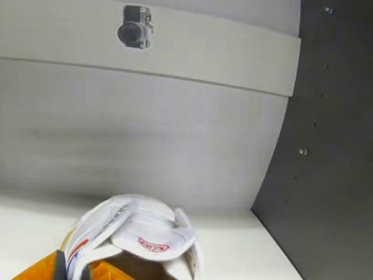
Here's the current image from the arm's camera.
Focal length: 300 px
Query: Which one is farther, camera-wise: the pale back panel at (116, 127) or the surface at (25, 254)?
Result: pale back panel at (116, 127)
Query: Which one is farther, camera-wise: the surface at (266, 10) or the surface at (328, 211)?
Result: surface at (266, 10)
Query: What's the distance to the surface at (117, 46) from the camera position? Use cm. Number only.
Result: 26.9
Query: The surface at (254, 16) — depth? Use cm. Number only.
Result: 29.3
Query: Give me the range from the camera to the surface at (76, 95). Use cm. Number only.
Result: 27.4
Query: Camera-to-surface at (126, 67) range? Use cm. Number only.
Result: 27.8
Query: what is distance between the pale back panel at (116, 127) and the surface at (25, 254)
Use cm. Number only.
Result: 16.3
